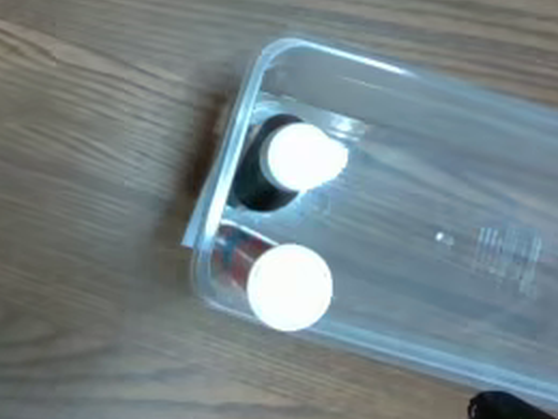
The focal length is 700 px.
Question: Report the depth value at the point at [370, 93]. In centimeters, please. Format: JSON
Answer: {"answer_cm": 44.4}

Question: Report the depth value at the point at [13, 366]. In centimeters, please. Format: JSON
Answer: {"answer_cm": 39.1}

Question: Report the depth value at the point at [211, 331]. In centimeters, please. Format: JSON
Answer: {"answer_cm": 42.2}

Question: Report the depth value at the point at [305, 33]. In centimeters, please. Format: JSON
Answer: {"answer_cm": 43.3}

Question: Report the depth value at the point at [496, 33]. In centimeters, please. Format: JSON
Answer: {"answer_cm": 46.5}

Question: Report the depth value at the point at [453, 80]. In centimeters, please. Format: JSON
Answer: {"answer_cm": 45.8}

